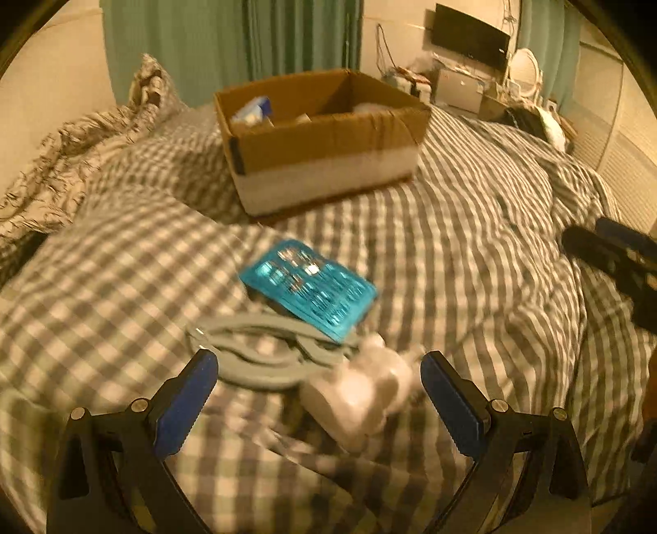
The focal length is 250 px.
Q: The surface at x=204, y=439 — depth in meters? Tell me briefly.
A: Roughly 0.090m.
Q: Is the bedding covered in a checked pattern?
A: Yes, it is checked
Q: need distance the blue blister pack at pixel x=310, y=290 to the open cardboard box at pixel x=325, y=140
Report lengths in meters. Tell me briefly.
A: Around 0.131m.
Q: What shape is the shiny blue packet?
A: A flat rectangle
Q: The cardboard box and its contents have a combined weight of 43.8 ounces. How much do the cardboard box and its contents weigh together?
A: Together they weigh 43.8 ounces.
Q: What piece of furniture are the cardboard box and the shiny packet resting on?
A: Bed
